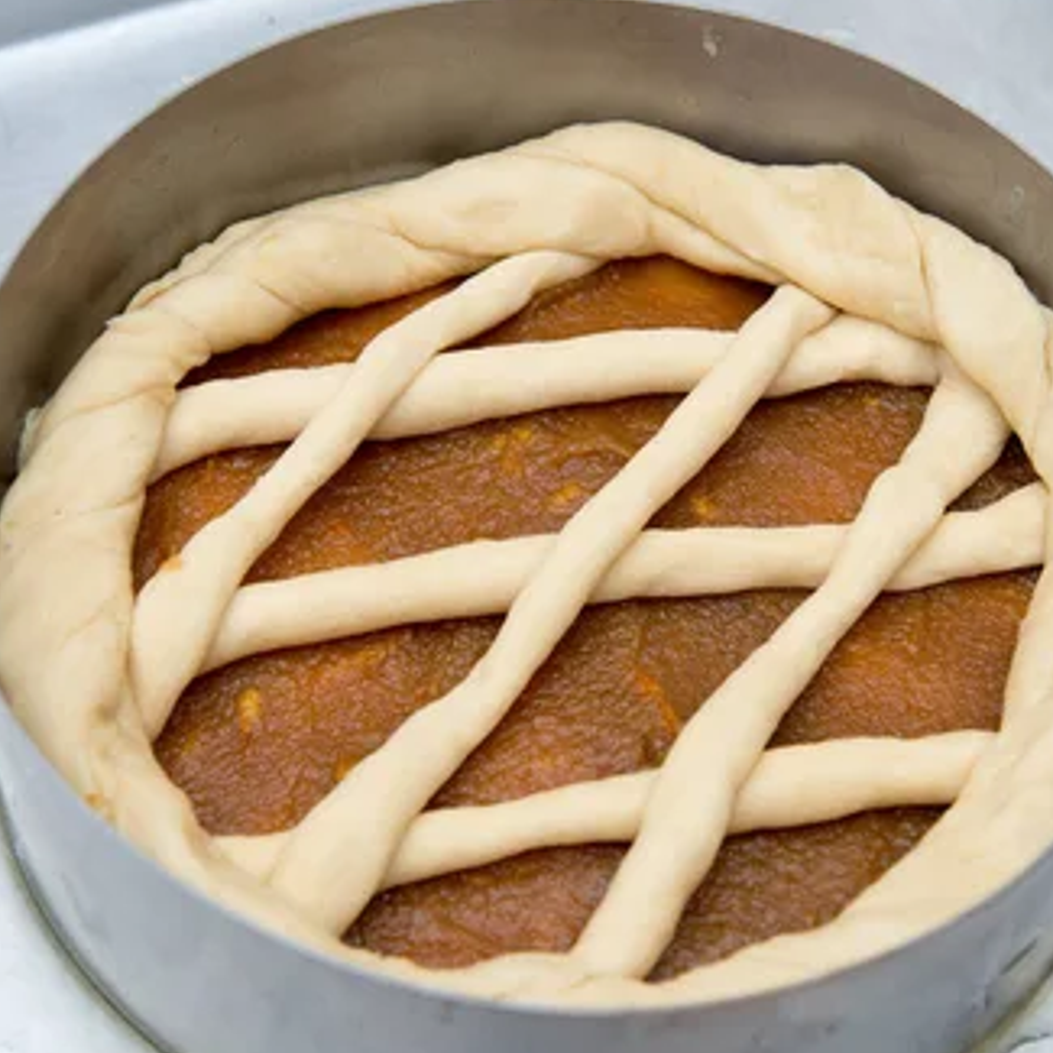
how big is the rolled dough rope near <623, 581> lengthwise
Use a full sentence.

Lengthwise, the rolled dough rope near <623, 581> comes in at around 15.4 centimetres.

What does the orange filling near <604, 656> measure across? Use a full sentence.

The real width of the orange filling near <604, 656> is roughly 16.7 centimetres.

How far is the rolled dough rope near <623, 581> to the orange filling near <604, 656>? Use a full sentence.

The Euclidean distance from the rolled dough rope near <623, 581> to the orange filling near <604, 656> measures 1.5 centimetres.

